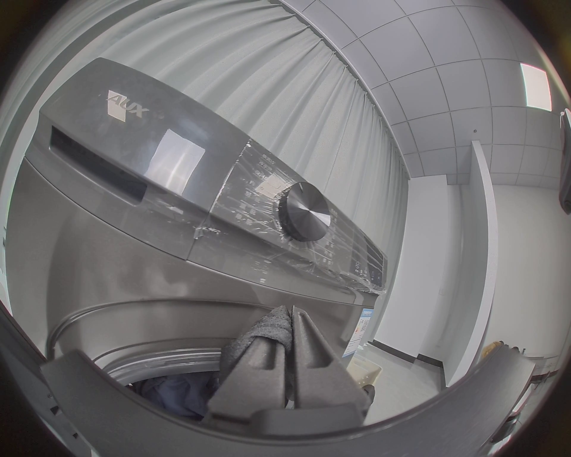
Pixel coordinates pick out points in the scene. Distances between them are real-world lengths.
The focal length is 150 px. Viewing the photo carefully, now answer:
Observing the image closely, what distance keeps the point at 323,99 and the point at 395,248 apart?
1962 mm

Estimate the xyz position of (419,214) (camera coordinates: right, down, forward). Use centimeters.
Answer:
(220.7, -21.6, 204.3)

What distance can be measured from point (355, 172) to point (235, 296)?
1.30 m

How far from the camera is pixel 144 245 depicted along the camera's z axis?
87 mm

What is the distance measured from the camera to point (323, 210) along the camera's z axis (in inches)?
6.52

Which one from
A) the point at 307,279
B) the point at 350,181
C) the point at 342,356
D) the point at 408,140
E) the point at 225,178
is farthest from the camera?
the point at 408,140

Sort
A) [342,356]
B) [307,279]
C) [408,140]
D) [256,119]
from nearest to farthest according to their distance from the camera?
[307,279] < [342,356] < [256,119] < [408,140]

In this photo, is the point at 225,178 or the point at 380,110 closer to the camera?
the point at 225,178

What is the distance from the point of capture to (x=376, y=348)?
170.8 centimetres

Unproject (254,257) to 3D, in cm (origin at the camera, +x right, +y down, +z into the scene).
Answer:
(-2.8, 2.6, 13.5)

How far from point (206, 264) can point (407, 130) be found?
2.80 m

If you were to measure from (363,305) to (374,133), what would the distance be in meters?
1.91

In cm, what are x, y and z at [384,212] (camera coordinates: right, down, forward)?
(110.5, -17.7, 154.2)

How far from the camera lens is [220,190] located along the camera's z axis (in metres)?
0.11

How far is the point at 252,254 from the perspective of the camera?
0.442ft

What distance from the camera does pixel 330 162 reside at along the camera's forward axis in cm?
97.1

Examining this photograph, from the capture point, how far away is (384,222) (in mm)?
1543

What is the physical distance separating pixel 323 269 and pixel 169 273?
6.26 inches

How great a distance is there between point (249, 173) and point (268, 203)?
33 millimetres

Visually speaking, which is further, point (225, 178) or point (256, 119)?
point (256, 119)

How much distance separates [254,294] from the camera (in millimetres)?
139

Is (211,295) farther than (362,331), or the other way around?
(362,331)

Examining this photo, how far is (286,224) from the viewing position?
0.14 meters
